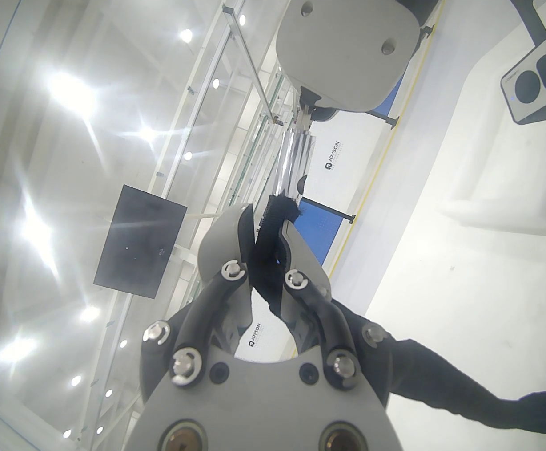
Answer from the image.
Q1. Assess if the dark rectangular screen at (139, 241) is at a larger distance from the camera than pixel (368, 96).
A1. yes

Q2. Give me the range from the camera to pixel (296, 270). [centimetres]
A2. It's about 9.2 centimetres away.

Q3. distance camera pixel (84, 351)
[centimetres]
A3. The depth is 378.5 centimetres.

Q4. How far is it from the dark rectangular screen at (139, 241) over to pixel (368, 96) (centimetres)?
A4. My estimate is 354.2 centimetres.

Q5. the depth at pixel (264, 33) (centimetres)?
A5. Around 464.8 centimetres.

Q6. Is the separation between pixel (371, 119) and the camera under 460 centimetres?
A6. yes

